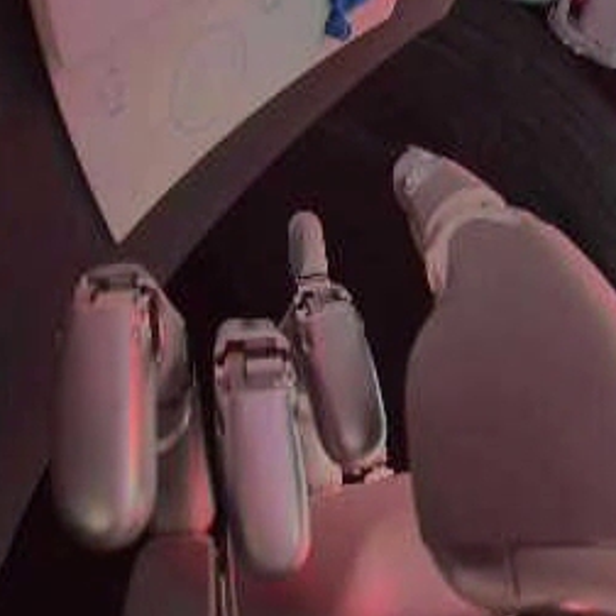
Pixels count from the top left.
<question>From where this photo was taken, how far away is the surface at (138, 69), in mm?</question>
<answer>141 millimeters</answer>
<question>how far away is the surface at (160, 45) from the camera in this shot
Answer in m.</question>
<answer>0.143 meters</answer>
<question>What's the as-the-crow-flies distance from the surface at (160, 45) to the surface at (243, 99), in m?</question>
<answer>0.105 meters</answer>
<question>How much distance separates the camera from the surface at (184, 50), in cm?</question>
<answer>15.9 centimeters</answer>
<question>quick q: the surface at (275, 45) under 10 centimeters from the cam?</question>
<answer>No</answer>
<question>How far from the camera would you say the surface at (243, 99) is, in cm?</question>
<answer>24.1 centimeters</answer>
